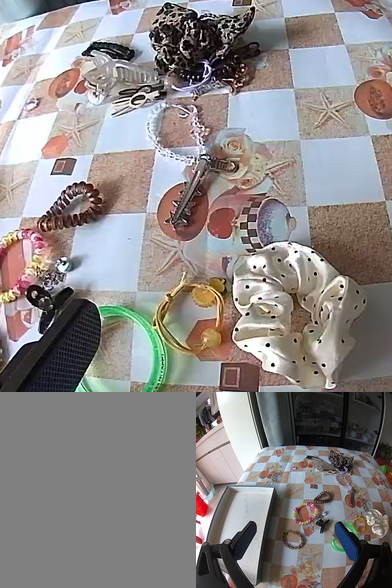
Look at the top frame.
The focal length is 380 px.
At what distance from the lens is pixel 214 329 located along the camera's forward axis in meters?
0.245

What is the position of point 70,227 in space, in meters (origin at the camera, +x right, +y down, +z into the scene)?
(-0.110, 0.027, 0.320)

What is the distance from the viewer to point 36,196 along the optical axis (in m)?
0.347

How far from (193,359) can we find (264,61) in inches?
11.79

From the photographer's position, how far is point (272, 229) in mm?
281

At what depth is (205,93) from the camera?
37.4 cm

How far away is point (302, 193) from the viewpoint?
0.292 meters

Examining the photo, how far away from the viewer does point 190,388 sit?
232 mm

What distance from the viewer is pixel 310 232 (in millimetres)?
273

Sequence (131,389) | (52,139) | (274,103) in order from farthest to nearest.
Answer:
(52,139) → (274,103) → (131,389)

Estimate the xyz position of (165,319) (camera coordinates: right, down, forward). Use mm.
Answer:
(-23, 87, 261)

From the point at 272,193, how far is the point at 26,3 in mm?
564

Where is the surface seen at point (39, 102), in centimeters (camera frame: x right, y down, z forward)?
(-19.2, -11.0, 42.6)

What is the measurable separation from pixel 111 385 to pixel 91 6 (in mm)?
535

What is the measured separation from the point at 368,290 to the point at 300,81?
0.217m

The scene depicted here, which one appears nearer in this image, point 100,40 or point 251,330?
point 251,330

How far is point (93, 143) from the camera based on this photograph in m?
0.366

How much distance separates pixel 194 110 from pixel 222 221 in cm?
12.4

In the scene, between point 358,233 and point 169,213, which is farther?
point 169,213

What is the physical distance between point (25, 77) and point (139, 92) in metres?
0.198

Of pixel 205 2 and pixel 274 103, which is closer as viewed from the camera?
pixel 274 103

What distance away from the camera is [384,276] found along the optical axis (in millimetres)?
241

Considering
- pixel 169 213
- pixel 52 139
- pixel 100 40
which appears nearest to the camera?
pixel 169 213
